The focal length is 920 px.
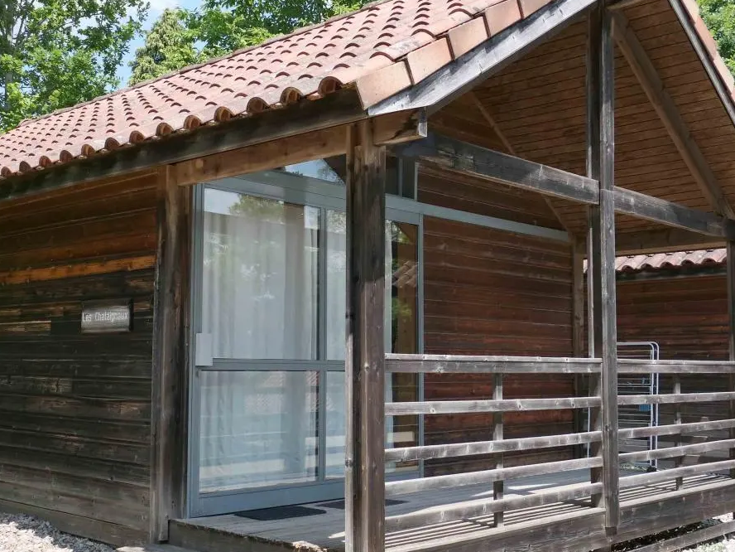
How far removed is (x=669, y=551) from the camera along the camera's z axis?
7.37 meters

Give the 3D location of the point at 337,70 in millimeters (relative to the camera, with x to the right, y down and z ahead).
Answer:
(-152, -1015, 4576)

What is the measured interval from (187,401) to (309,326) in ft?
4.56

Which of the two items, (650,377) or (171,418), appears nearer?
(171,418)

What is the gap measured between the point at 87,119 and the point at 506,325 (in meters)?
4.42

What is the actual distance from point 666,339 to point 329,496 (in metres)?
6.71

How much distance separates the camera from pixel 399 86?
4.43m

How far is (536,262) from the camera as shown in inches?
367

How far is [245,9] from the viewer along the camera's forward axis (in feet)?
83.5

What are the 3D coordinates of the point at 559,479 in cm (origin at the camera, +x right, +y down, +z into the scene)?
(172, 182, 841)

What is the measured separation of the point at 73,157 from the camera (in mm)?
5916

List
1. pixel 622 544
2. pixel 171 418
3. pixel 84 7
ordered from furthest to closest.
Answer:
1. pixel 84 7
2. pixel 622 544
3. pixel 171 418

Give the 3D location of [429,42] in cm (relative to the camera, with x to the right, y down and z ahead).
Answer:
(31, -116, 466)

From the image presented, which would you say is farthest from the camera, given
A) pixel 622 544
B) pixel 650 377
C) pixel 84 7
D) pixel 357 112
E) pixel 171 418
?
pixel 84 7

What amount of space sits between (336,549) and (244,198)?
279 cm

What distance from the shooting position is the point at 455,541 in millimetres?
5264

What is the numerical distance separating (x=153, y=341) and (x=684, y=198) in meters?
5.19

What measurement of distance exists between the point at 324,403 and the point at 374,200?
8.99 feet

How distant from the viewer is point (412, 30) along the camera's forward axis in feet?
17.0

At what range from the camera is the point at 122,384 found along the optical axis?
6333 millimetres

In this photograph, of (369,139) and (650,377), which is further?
(650,377)

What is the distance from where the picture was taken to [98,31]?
23.1 m

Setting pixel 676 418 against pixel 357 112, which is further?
pixel 676 418
